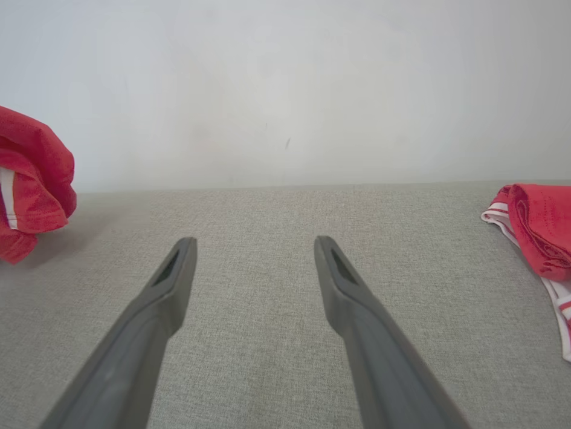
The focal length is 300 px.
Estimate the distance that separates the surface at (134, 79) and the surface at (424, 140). 45.1 centimetres
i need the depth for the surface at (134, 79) 44.4 centimetres
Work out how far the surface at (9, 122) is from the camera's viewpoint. 21.6 centimetres
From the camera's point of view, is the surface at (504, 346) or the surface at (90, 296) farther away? the surface at (90, 296)
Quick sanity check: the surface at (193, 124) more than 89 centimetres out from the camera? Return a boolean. false
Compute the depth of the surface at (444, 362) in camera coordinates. 17.6 centimetres
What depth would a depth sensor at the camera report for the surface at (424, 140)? 44.5 centimetres
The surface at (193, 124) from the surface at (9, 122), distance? 28.1 centimetres
